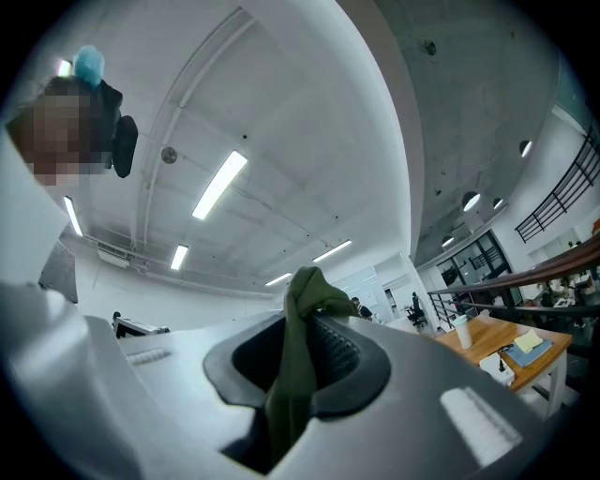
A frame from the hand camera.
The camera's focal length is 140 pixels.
The estimated distance from the surface at (370, 208) to the surface at (186, 209) is 477 cm.
Depth comparison of the surface at (274, 190) and the surface at (370, 208): the farther is the surface at (370, 208).
Along the camera's viewing axis, the surface at (186, 209) is 256 cm out.
The distance from the camera to the surface at (393, 267) comes out to 401 cm.
